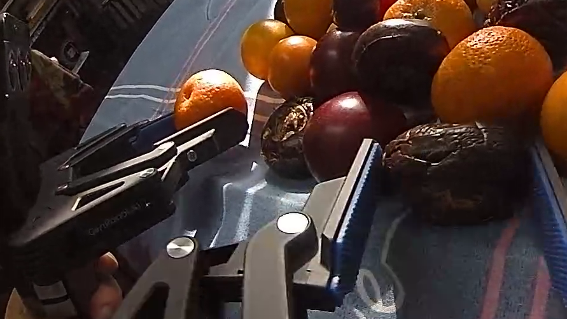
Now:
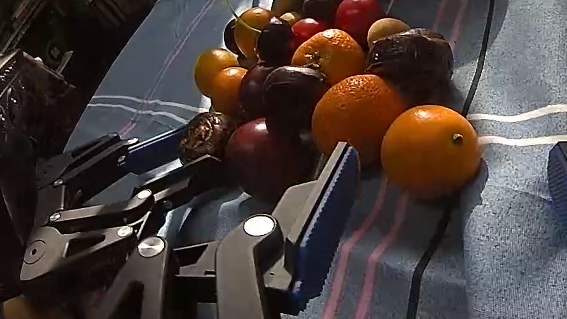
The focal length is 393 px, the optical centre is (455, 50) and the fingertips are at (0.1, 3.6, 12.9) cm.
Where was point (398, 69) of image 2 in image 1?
[541, 20]
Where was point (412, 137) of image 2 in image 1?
out of view
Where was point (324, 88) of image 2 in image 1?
[448, 43]
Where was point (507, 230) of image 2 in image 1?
out of view
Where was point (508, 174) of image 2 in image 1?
out of view
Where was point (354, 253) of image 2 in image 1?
[514, 254]
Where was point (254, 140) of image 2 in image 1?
[344, 121]
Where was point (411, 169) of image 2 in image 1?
out of view
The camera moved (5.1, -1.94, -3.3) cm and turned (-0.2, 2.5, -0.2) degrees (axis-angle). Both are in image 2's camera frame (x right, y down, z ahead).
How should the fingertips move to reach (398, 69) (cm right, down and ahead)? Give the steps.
Match in image 1: (541, 20)
Lens distortion: small
With the camera's turn undone = (541, 20) rotated by (0.2, -2.5, 0.2) degrees = (523, 19)
Parallax in x = 523 - 398 = 125 px
Pixels from centre = 523 - 455 = 68 px
Depth = (focal length × move right - pixels from centre × move ahead) / parallax = (393 × 5.1 - 68 × (-3.3)) / 125 = (2004.3 - (-224.4)) / 125 = 2228.7 / 125 = 17.8 cm
Right of the camera = (x - centre x) × depth / focal length = (398 - 455) × 17.8 / 393 = -2.6 cm
Down from the camera = (y - centre y) × depth / focal length = (69 - 50) × 17.8 / 393 = 0.9 cm
Offset = (right, down, depth) - fingertips = (-2.6, 0.9, 17.8) - (0.1, 3.6, 12.9) = (-2.7, -2.7, 4.9) cm
Between the fingers? no
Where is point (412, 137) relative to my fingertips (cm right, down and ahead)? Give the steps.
Match in image 1: out of view, so can't triangulate
Depth ≈ 14.2 cm
Right of the camera = (x - centre x) × depth / focal length = (412 - 455) × 14.2 / 393 = -1.6 cm
Down from the camera = (y - centre y) × depth / focal length = (137 - 50) × 14.2 / 393 = 3.1 cm
Offset = (right, down, depth) - fingertips = (-1.6, 3.1, 14.2) - (0.1, 3.6, 12.9) = (-1.7, -0.5, 1.3) cm
Between the fingers? maybe
